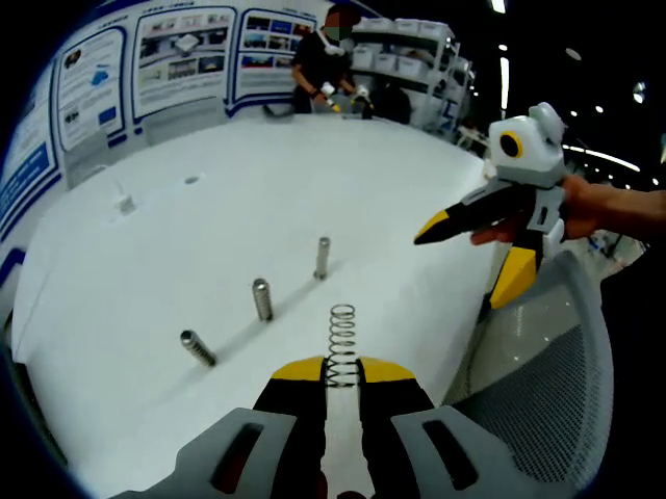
<question>How far does the camera sit from the point at [259, 390]? Roughly is fine. Tell me briefly.</question>
<answer>Somewhere near 165 mm.</answer>
<question>Which is nearer to us in this shot, the point at [427, 343] or the point at [346, 437]? Tell me briefly.</question>
<answer>The point at [346, 437], it seems.</answer>
<question>Give me the range from the camera to the point at [368, 117]. Roughly is fine. Tell me briefly.</question>
<answer>It's 1335 mm away.</answer>
<question>Estimate how far from the lens the point at [509, 327] is. Roughly is fine. Tell me briefly.</question>
<answer>Somewhere near 217 mm.</answer>
<question>How far apart, point to point, are the point at [509, 327] and the point at [178, 384]? Roughly is fine. Tell me briefly.</question>
<answer>About 393 mm apart.</answer>
<question>If I'm looking through this camera, how far away is the point at [412, 314]? Roughly is fine. Tell me briefly.</question>
<answer>Maybe 251 mm.</answer>
